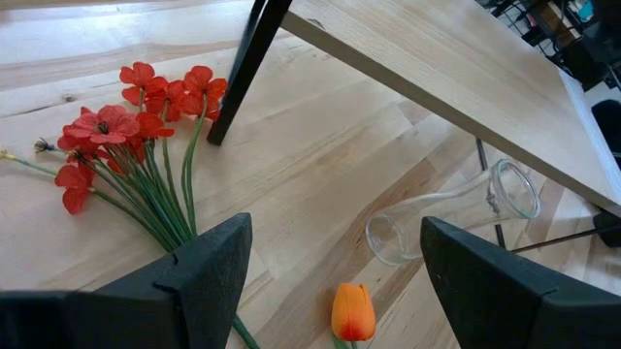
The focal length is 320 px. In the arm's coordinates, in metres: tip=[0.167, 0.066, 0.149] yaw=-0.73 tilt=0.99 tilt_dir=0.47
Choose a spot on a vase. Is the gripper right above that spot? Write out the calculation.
Vase: at (497, 198)
Going straight down, the gripper lands at: (219, 303)
Error right in the image ≈ 0.162 m
Error up in the image ≈ 0.067 m
Image right, in the arm's axes = (cos(yaw), sin(yaw)) = (cos(-0.73), sin(-0.73)) = (0.745, -0.667)
Image up, in the arm's axes = (-sin(yaw), cos(yaw)) = (0.667, 0.745)
Move = error right × image right + error up × image up = 0.162 × (0.745, -0.667) + 0.067 × (0.667, 0.745) = (0.165, -0.058) m
Goal = tip + move = (0.167, 0.066) + (0.165, -0.058) = (0.332, 0.008) m
Length of the move = √(0.165² + (-0.058)²) = 0.175 m
Lined up (within 0.02 m)? 0.175 ≥ 0.02, so no
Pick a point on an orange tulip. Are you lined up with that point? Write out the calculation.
Orange tulip: at (352, 306)
Going straight down, the gripper lands at: (219, 303)
Error right in the image ≈ 0.098 m
Error up in the image ≈ 0.001 m
Image right, in the arm's axes = (cos(yaw), sin(yaw)) = (cos(-0.73), sin(-0.73)) = (0.745, -0.667)
Image up, in the arm's axes = (-sin(yaw), cos(yaw)) = (0.667, 0.745)
Move = error right × image right + error up × image up = 0.098 × (0.745, -0.667) + 0.001 × (0.667, 0.745) = (0.074, -0.065) m
Goal = tip + move = (0.167, 0.066) + (0.074, -0.065) = (0.241, 0.001) m
Length of the move = √(0.074² + (-0.065)²) = 0.098 m
Lined up (within 0.02 m)? 0.098 ≥ 0.02, so no
